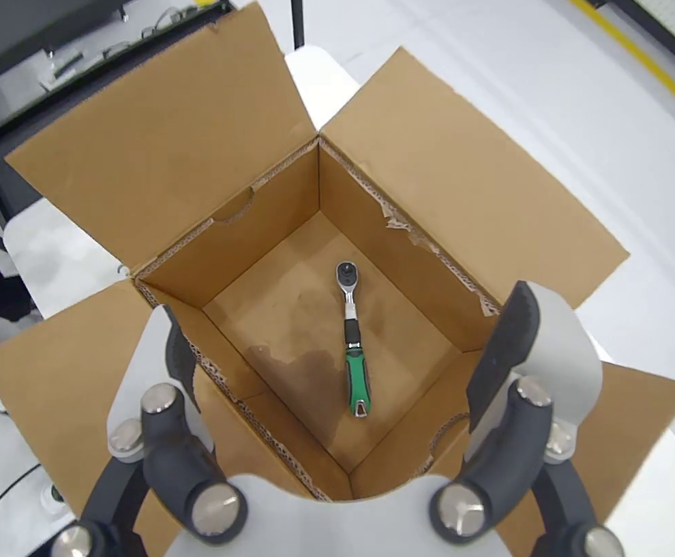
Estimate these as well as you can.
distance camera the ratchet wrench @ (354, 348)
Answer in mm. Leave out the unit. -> 417
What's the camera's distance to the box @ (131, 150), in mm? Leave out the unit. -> 260
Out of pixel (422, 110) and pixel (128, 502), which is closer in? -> pixel (128, 502)
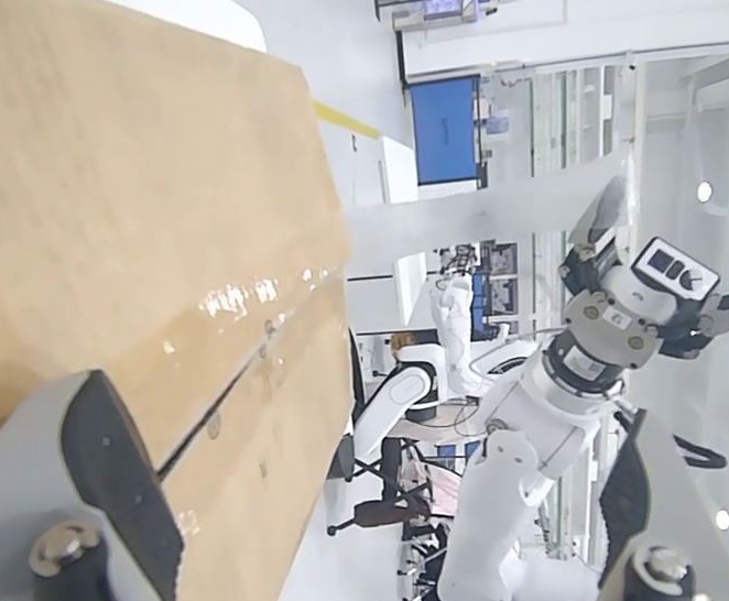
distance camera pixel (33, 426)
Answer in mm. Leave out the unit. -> 86
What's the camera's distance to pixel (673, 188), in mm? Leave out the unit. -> 5755
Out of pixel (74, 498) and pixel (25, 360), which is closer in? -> pixel (74, 498)
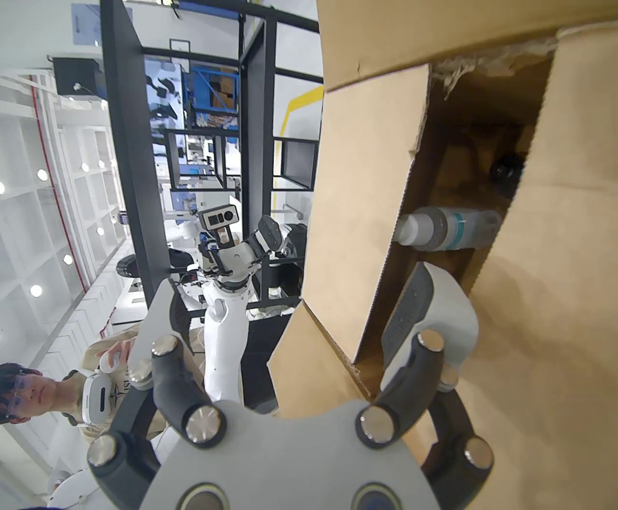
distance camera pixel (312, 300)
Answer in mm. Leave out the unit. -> 270
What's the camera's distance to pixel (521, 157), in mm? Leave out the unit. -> 190
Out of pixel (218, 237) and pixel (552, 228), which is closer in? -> pixel (552, 228)
